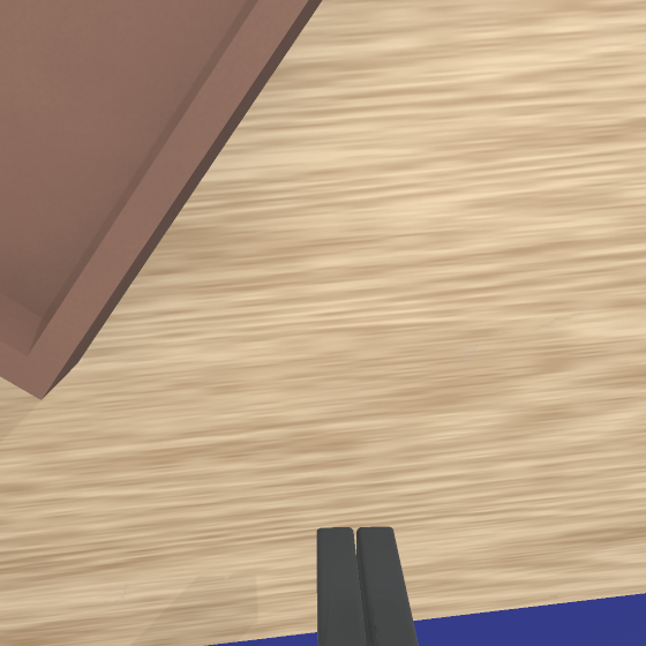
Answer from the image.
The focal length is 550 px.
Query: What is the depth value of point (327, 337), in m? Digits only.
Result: 0.132
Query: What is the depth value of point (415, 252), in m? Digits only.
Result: 0.127
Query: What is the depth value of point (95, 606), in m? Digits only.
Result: 0.149
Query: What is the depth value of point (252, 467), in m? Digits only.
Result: 0.140
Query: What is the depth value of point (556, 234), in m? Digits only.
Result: 0.128
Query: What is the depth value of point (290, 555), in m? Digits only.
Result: 0.149
